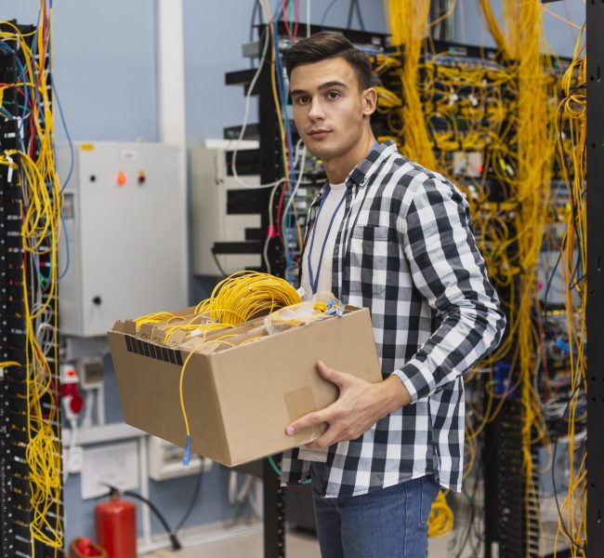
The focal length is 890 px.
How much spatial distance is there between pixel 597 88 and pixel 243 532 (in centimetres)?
320

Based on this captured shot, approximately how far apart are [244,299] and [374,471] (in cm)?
42

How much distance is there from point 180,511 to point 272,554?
1308 mm

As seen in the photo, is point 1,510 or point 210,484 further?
point 210,484

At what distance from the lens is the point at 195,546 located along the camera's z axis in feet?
13.9

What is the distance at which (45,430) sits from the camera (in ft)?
9.25

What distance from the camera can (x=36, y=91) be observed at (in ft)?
8.80

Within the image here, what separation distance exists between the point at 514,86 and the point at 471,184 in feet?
1.47

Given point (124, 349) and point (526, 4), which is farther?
point (526, 4)

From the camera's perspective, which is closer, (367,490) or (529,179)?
(367,490)

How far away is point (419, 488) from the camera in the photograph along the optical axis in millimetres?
1713

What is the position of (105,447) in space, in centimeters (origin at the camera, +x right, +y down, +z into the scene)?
(-89, 76, 403)

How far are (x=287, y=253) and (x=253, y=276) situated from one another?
4.04 ft

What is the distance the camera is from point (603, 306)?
1830mm

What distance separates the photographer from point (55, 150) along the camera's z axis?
3.76 metres

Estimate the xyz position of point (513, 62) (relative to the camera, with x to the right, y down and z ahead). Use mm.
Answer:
(829, -847, 3486)

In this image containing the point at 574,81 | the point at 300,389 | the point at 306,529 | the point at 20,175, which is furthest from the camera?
the point at 306,529

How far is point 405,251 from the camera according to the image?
1.66 meters

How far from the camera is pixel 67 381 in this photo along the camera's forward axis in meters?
3.83

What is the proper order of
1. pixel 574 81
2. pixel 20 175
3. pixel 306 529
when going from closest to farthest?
pixel 20 175, pixel 574 81, pixel 306 529

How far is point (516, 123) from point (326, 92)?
1839 millimetres

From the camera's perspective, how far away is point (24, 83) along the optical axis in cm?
267

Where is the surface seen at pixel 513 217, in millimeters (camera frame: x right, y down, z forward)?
(822, -240, 3457)
